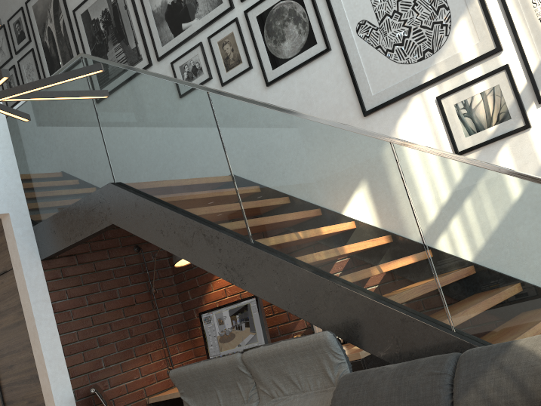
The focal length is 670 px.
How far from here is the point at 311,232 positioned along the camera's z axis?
354 centimetres

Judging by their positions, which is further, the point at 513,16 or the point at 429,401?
the point at 513,16

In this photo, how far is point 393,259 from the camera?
127 inches

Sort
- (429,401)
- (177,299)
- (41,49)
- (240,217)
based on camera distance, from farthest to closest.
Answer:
(41,49)
(177,299)
(240,217)
(429,401)

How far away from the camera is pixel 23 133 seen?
5296 mm

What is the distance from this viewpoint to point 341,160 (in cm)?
338

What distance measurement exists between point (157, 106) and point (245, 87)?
121 centimetres

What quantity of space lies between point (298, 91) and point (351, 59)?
1.72 feet

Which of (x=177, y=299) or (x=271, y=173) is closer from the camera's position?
(x=271, y=173)

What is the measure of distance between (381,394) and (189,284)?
3235mm

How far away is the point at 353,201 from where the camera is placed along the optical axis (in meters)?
3.35

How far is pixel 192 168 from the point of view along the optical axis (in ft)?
13.4

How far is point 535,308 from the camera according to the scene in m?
2.80

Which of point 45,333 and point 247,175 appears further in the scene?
point 45,333

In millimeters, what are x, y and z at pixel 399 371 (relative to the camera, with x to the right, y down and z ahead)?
(570, 744, 2944)

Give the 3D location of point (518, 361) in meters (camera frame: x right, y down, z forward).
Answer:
(0.95, 0.61, 2.54)

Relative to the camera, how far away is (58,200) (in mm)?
5054

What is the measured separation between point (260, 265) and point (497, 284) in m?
1.34

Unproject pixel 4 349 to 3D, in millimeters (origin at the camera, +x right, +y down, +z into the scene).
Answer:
(-2069, 1134, 5338)

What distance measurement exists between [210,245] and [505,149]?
1.87m

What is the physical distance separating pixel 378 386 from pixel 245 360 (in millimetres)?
929

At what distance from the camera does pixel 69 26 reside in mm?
6717

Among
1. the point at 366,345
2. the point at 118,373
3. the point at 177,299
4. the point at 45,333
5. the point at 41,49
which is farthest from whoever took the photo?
the point at 41,49
